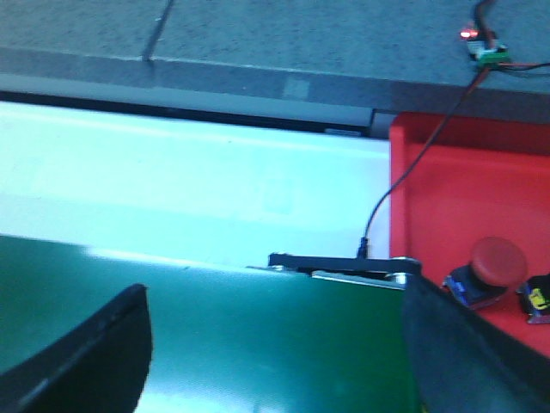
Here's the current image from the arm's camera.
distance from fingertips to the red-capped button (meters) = 0.24
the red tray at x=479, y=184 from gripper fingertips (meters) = 0.36
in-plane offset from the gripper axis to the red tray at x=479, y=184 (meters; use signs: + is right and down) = [0.20, 0.06]
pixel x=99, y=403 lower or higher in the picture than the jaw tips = lower
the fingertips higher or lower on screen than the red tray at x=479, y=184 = lower
